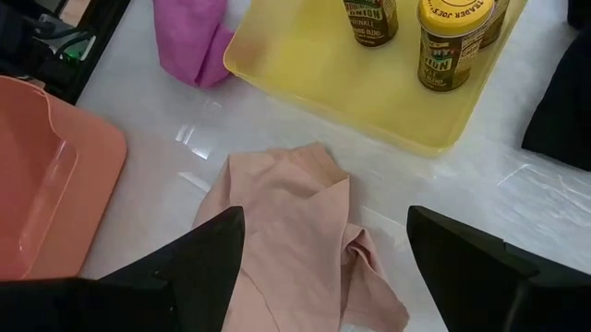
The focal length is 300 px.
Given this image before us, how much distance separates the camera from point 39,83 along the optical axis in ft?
1.60

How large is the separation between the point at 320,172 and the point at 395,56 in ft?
0.51

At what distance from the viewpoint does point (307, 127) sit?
35.2 cm

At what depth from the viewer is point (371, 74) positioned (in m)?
0.34

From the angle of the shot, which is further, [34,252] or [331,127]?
[34,252]

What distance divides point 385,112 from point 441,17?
0.12m

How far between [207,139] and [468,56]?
1.019 feet

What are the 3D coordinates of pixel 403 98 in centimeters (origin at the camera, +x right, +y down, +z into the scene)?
(10.8, -7.4, 31.8)

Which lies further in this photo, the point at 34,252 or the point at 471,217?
the point at 34,252

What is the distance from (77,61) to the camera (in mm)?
513

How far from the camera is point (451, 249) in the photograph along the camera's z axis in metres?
0.08

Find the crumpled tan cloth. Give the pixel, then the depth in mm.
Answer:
[295, 231], 292 mm

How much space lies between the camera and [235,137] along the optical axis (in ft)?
1.27

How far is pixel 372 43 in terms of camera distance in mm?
336

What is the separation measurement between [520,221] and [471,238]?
239 mm

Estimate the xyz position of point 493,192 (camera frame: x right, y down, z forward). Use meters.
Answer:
(0.176, 0.022, 0.273)

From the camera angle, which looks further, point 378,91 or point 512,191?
point 378,91

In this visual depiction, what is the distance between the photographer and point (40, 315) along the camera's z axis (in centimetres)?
3.6
